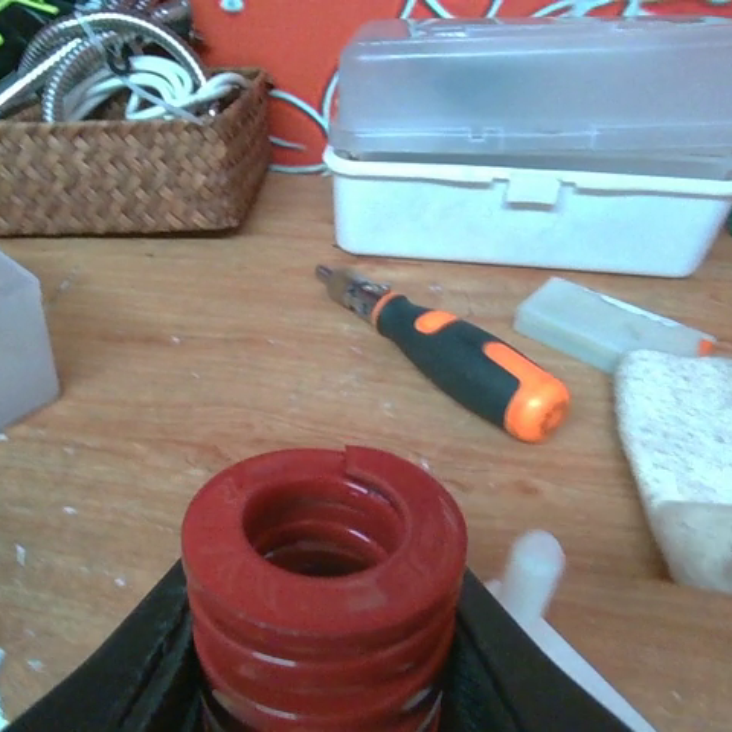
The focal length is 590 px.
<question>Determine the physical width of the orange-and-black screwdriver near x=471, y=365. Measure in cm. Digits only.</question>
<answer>3.3</answer>
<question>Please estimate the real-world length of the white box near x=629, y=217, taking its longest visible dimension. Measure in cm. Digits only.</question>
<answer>24.8</answer>
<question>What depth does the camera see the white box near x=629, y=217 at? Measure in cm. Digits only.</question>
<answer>37.4</answer>
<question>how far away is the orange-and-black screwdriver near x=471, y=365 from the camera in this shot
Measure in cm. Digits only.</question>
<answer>28.7</answer>
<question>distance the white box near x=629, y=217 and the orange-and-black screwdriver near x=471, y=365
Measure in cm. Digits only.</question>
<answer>17.8</answer>
